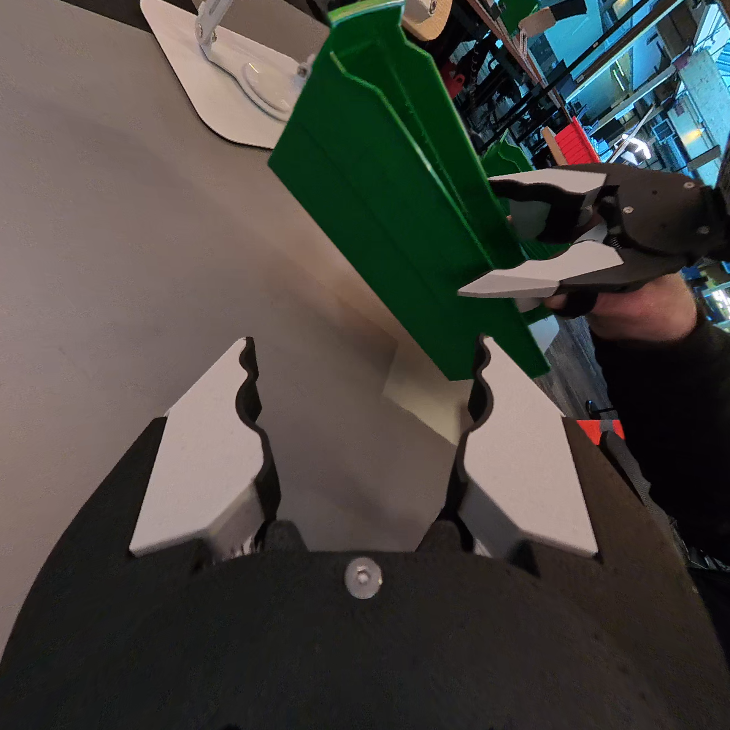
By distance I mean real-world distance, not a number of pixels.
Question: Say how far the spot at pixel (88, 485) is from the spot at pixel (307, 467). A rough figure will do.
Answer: 14 cm

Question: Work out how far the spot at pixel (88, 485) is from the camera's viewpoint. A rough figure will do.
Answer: 17 cm

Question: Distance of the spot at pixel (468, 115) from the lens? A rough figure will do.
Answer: 358 cm

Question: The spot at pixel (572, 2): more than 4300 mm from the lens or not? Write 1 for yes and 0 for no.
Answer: 0

